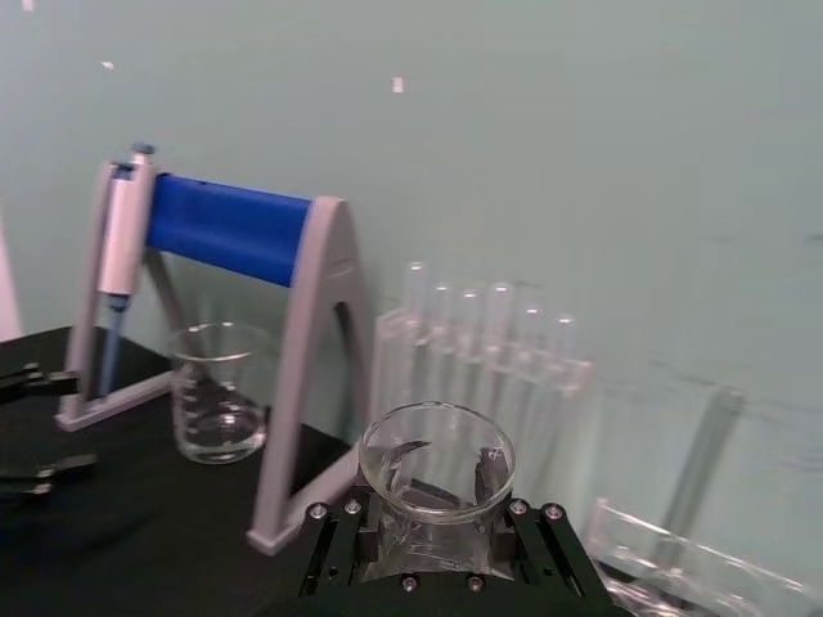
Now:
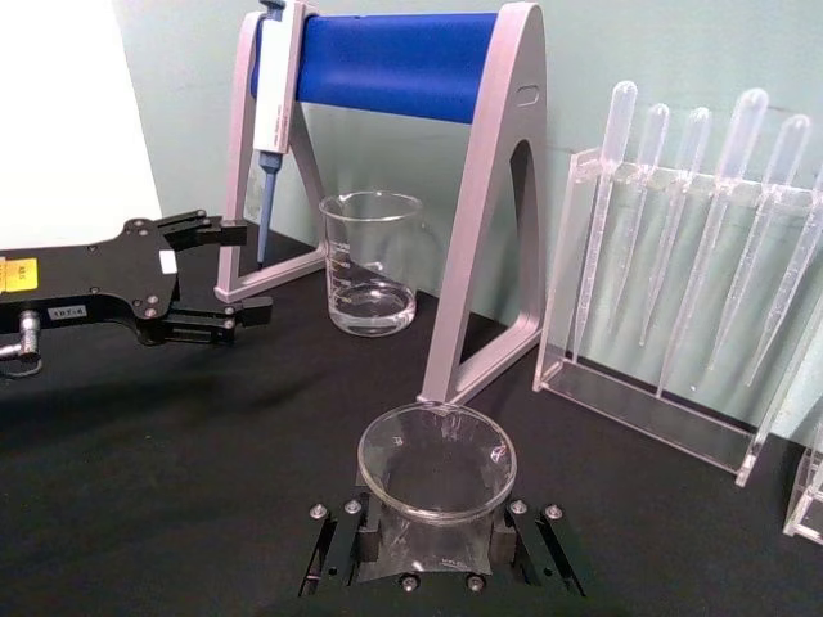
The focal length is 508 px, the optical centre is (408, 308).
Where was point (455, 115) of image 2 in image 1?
[279, 278]
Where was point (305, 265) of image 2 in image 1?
[158, 387]
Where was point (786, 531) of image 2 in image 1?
out of view
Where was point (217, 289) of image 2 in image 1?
[60, 418]
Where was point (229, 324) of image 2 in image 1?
[43, 488]
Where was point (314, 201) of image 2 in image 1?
[171, 325]
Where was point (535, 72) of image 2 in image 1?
[347, 250]
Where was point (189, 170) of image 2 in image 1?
[50, 277]
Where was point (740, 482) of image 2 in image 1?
hidden
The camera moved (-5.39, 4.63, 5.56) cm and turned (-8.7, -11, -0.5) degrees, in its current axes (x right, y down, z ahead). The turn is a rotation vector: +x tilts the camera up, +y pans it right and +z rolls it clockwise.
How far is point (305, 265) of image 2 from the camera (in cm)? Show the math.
Same point in image 1: (158, 387)
Lens distortion: small
Without the rotation = (158, 387) rotated by (8.7, 11, 0.5) degrees = (272, 305)
Disparity in y = 305 - 265 = 40 px
Pixels from centre = 305 - 308 = -3 px
Depth = (focal length * move down - pixels from centre * move ahead) / disparity = (508 * 4.63 - (-3) * 5.56) / 40 = (2352.04 - (-16.68)) / 40 = 2368.72 / 40 = 59.2 cm
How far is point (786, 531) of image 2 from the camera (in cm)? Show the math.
Same point in image 1: out of view, so can't triangulate
Depth by eye ~ 29.2 cm
